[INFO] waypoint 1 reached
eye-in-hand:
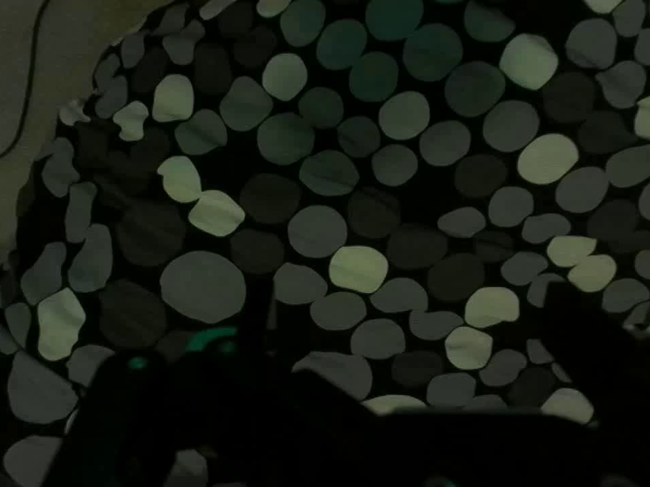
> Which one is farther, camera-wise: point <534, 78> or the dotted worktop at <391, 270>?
The dotted worktop at <391, 270>
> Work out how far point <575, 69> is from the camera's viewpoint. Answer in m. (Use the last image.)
Around 0.415 m
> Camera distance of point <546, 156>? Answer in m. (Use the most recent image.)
Around 0.437 m
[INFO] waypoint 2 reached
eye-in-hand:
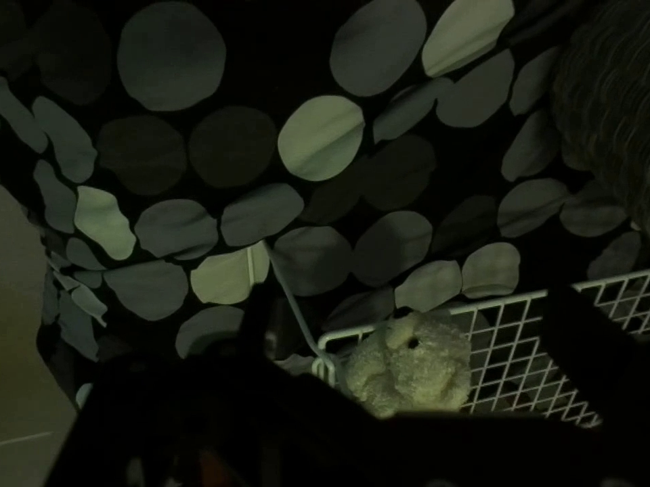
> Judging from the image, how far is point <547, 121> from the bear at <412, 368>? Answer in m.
Around 0.333 m
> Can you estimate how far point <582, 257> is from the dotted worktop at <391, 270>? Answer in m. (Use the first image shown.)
Around 0.185 m
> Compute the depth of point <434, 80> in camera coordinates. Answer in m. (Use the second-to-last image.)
Around 0.422 m
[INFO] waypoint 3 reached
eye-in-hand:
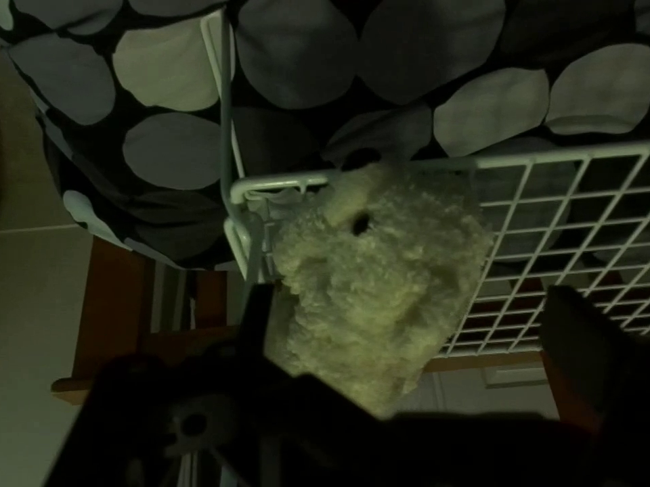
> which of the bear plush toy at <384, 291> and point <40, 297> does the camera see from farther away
Point <40, 297>
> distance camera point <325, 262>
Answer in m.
Around 0.221 m
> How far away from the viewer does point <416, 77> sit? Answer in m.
Around 0.359 m
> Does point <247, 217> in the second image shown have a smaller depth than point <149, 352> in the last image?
Yes
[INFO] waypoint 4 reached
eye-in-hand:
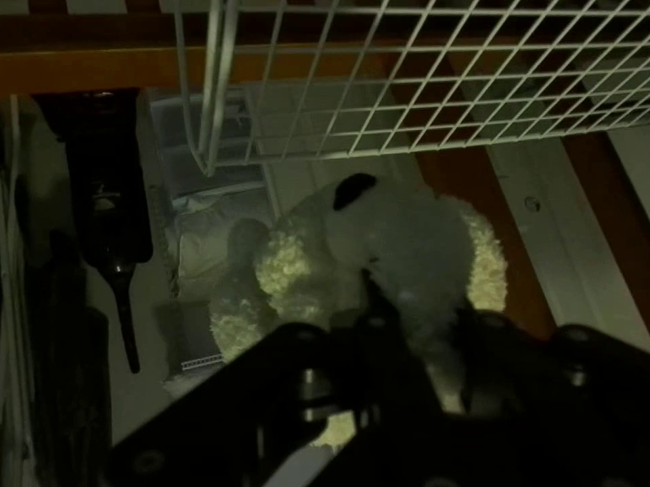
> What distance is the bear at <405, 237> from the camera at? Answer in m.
Around 0.157 m
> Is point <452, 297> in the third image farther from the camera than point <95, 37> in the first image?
No
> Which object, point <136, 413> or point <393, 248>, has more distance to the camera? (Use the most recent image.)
Point <136, 413>
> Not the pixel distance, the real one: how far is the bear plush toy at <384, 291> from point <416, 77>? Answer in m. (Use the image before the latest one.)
Around 0.232 m
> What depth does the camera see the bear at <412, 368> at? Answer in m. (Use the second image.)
Around 0.356 m
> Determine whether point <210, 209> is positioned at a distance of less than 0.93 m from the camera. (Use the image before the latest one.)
Yes
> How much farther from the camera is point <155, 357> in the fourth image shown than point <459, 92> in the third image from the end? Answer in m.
1.431 m
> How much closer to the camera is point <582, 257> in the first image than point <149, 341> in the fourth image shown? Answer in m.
1.432 m
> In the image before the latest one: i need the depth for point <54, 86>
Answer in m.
Around 0.376 m
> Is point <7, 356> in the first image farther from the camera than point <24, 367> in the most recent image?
No
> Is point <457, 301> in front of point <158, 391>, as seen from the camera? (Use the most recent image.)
Yes
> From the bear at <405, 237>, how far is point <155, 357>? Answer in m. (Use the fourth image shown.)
Around 1.927 m
